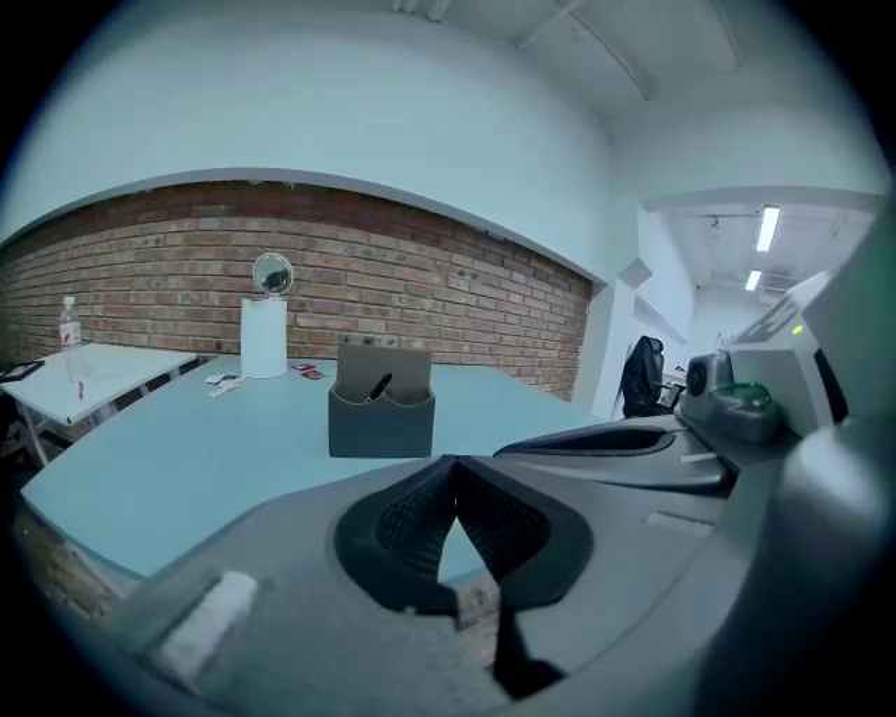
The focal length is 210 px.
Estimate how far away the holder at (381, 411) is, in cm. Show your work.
True size ≈ 15.2 cm
Edges: (328, 400), (434, 403)
Apparent size = √((434 − 328)² + (403 − 400)²) = 106 px
Depth = focal length × true size / apparent size = 210 × 15.2 / 106 = 30.1 cm
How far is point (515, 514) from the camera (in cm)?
6.2
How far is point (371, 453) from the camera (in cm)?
28.4
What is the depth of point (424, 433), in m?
0.31
